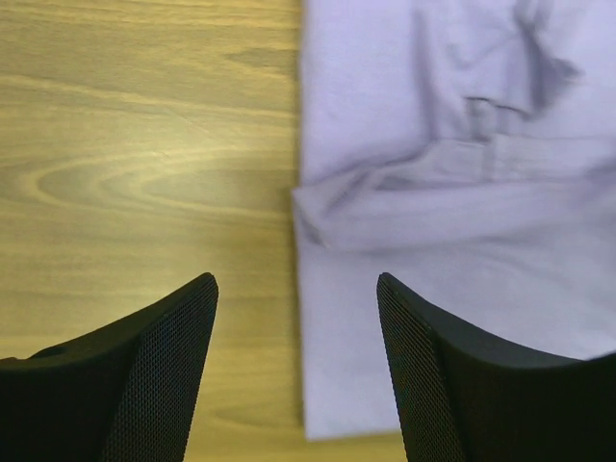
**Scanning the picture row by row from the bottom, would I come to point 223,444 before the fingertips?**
Yes.

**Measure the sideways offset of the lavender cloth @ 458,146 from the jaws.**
Estimate: 98 millimetres to the right.

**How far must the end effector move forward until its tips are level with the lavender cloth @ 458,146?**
107 millimetres or so.

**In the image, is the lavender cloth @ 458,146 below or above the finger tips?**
In the image, the lavender cloth @ 458,146 is above the finger tips.

